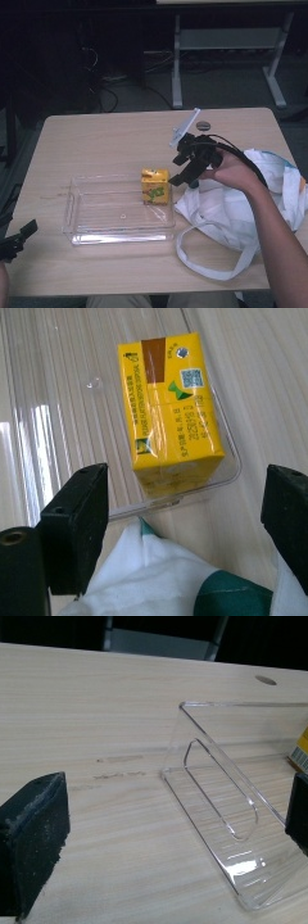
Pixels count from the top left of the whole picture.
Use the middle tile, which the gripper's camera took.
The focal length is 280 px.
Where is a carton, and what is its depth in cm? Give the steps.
Pixel: (169, 414)
Edges: (127, 423), (212, 405)
Size in the image = sqrt((212 - 127)^2 + (423 - 405)^2) = 87 px
Real size: about 3.8 cm
Depth = focal length * real size / size in the image = 280 * 3.8 / 87 = 12.2 cm
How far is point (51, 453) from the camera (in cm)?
23.9
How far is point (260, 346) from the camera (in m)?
0.27
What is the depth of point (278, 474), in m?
0.09
